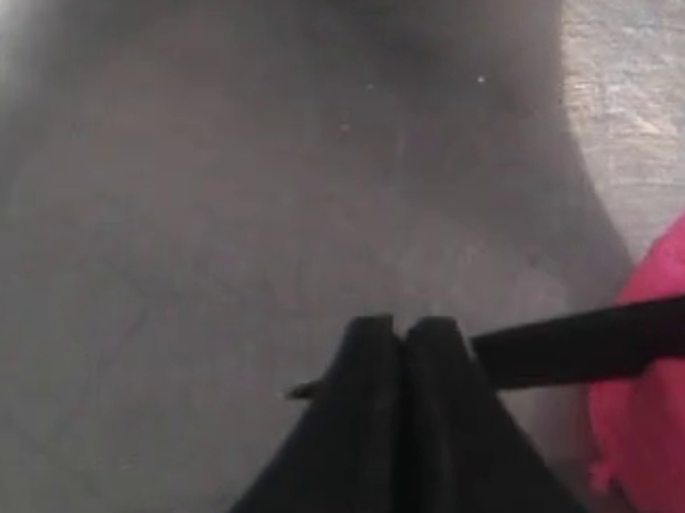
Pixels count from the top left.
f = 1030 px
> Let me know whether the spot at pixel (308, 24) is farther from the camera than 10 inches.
No.
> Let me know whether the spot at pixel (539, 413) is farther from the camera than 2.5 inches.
Yes.
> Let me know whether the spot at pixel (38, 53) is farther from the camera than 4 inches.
Yes.
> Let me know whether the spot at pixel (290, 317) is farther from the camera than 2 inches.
Yes.
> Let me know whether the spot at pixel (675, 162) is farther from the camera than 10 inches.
No.
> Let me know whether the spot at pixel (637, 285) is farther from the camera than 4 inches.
Yes.
